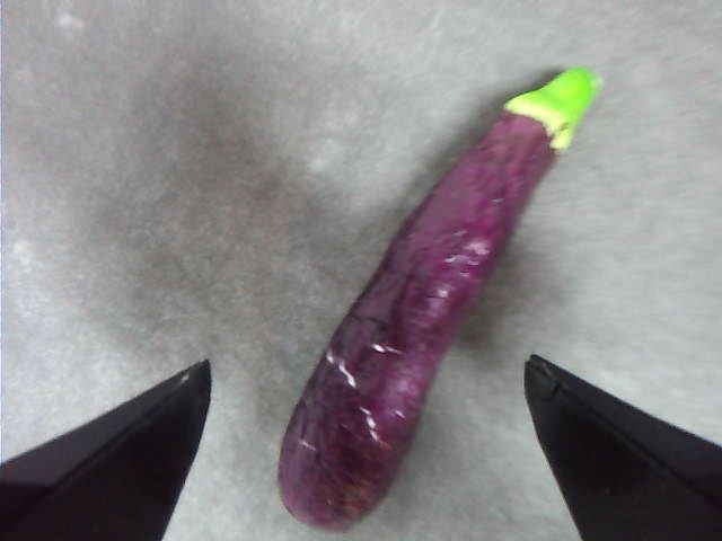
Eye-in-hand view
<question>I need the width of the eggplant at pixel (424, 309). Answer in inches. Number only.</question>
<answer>1.3</answer>
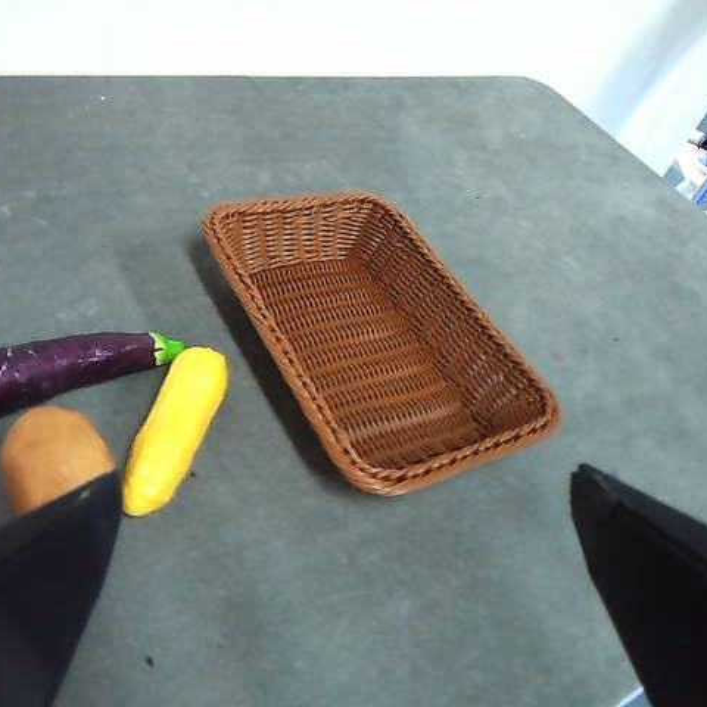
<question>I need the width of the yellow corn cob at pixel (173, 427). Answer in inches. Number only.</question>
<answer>1.6</answer>
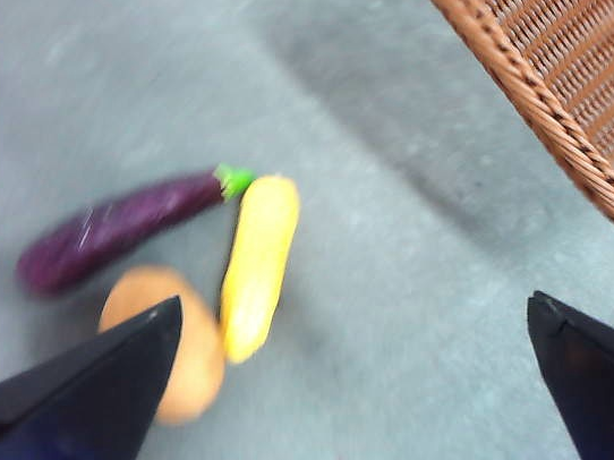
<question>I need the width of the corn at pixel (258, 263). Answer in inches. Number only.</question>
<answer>1.6</answer>
